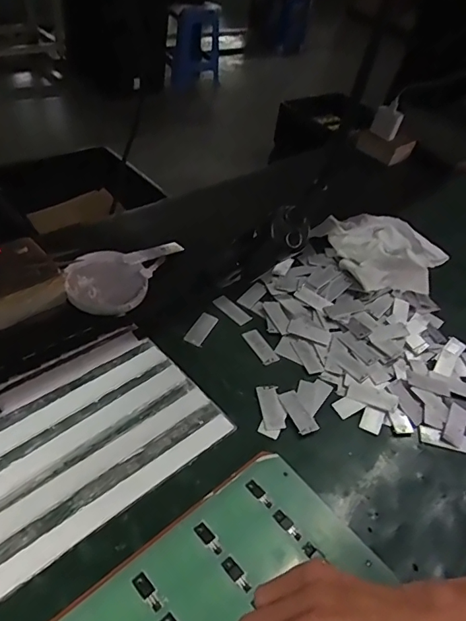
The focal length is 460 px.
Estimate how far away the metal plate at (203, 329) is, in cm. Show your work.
Endpoints: (211, 315), (190, 344)
Actual size ~ 4.2 cm
Size in the image = sqrt((211 - 190)**2 + (344 - 315)**2) = 36 px
Distance = focal length * actual size / size in the image = 460 * 4.2 / 36 = 53.7 cm
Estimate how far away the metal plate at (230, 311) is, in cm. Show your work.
Endpoints: (217, 298), (246, 323)
Actual size ~ 4.8 cm
Size in the image = sqrt((246 - 217)**2 + (323 - 298)**2) = 38 px
Distance = focal length * actual size / size in the image = 460 * 4.8 / 38 = 58.1 cm
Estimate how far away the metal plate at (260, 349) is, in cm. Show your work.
Endpoints: (248, 331), (272, 363)
Actual size ~ 4.7 cm
Size in the image = sqrt((272 - 248)**2 + (363 - 331)**2) = 40 px
Distance = focal length * actual size / size in the image = 460 * 4.7 / 40 = 54.0 cm
